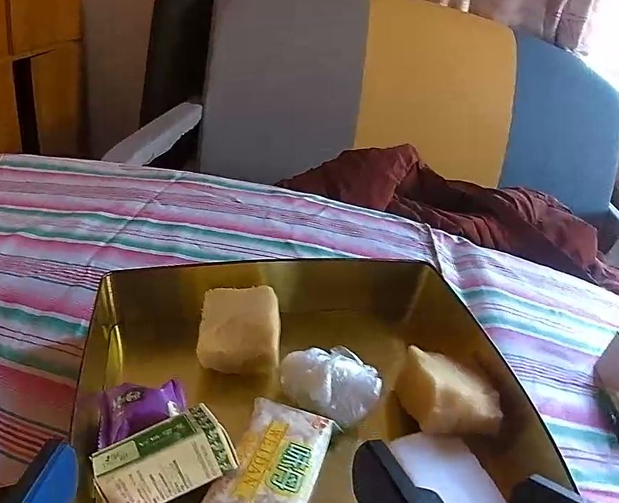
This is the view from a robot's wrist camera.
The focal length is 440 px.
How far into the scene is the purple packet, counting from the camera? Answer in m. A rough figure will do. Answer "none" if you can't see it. 0.22 m
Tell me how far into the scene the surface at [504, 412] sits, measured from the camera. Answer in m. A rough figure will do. 0.27 m
